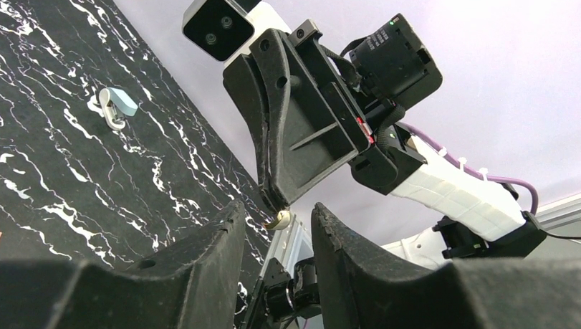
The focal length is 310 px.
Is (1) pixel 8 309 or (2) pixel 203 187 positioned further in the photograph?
(2) pixel 203 187

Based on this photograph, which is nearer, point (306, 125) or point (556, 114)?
point (306, 125)

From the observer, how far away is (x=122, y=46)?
595 mm

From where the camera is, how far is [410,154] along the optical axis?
1.017ft

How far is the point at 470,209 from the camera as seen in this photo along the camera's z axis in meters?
0.376

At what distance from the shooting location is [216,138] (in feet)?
2.343

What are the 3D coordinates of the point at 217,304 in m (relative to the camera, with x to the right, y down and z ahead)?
(-0.021, 0.039, 0.086)

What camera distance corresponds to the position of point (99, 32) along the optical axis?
22.03 inches

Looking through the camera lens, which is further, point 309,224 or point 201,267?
point 309,224

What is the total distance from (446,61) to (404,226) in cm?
40.9

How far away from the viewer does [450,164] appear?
36.7cm

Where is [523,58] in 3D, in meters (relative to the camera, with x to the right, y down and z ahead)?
(0.440, -0.200, 0.594)

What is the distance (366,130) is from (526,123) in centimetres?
61.8

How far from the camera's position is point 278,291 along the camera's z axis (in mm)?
564

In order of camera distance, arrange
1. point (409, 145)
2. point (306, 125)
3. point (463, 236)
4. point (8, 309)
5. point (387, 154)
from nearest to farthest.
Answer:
point (8, 309) → point (306, 125) → point (387, 154) → point (409, 145) → point (463, 236)

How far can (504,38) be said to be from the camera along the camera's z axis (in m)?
0.585

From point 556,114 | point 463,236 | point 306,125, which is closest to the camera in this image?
point 306,125

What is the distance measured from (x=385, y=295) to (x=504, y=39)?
711 millimetres

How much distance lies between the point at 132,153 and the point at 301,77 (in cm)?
39.4

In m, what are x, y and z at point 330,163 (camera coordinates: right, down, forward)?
(0.025, -0.001, 0.196)

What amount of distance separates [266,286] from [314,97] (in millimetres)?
481

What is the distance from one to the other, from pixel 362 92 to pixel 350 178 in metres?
0.513

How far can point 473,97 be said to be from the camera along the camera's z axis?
2.096 ft
